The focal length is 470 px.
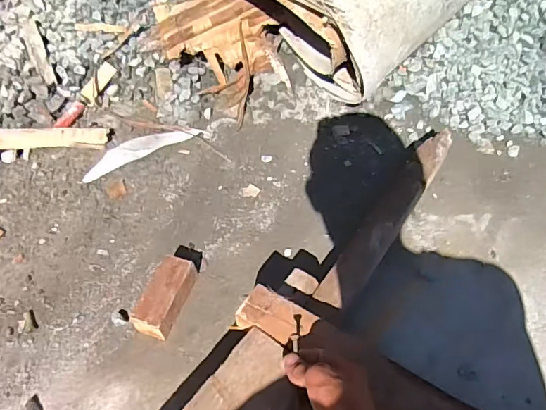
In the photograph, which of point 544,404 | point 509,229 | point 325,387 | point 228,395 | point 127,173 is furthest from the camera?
point 127,173

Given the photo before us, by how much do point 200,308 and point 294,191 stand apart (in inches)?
10.12

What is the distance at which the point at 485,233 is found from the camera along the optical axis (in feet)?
2.365

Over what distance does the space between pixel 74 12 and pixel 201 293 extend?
2.326 feet

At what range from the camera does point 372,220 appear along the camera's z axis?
64.9 centimetres

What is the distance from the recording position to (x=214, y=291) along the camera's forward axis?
26.84 inches

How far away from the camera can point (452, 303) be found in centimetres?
64.7

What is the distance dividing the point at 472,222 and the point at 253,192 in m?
0.362

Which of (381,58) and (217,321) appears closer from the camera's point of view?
(217,321)

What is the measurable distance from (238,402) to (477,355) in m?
0.333

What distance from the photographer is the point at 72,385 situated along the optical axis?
603mm

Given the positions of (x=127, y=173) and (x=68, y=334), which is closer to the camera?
(x=68, y=334)

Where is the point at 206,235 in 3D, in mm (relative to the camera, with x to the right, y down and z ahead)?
(-106, 49, 750)

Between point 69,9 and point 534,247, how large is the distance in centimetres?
101.6

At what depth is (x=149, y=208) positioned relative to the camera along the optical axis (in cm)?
79.6

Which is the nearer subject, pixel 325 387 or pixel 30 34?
pixel 325 387

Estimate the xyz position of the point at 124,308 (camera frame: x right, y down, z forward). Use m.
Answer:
(-0.211, 0.147, 0.670)

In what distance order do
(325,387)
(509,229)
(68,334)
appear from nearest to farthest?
(325,387)
(68,334)
(509,229)

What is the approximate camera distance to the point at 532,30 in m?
0.970

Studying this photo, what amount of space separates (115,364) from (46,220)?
1.002ft

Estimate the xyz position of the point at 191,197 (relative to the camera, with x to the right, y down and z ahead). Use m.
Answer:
(-0.141, -0.013, 0.805)

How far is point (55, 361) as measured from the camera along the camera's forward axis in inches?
24.66

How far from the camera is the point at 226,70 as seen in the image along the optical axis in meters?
0.936
